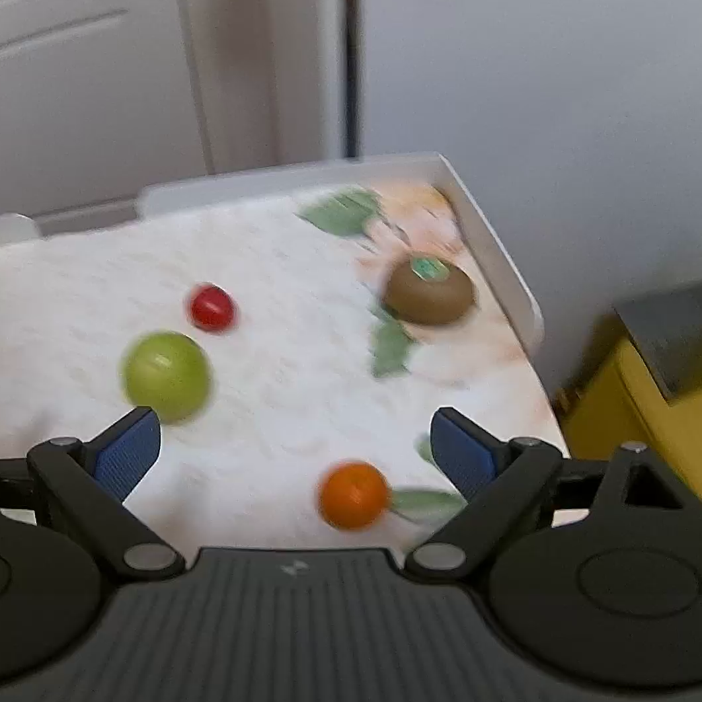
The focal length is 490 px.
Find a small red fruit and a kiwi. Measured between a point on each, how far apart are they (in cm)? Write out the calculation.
Small red fruit: at (211, 307), depth ≈ 32.9 cm
Kiwi: at (427, 292), depth ≈ 31.3 cm
Offset in the image plane ≈ 14.3 cm
Depth offset = 32.9 - 31.3 = 1.6 cm
Total distance = sqrt(offset in the image plane^2 + depth offset^2) = sqrt(14.3^2 + 1.6^2) = 14.4 cm
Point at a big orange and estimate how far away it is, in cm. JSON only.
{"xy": [353, 492], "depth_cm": 22.9}
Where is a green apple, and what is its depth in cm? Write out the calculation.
Position in the image: (166, 375)
Edge pixels: (129, 351), (207, 398)
Span in pixels = sqrt((207 - 129)^2 + (398 - 351)^2) = 91 px
Physical span ≈ 5.3 cm
Depth = focal length * physical span / span in pixels = 490 * 5.3 / 91 = 28.5 cm
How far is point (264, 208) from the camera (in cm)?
42.1
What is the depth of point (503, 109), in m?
0.47
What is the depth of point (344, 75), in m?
0.43
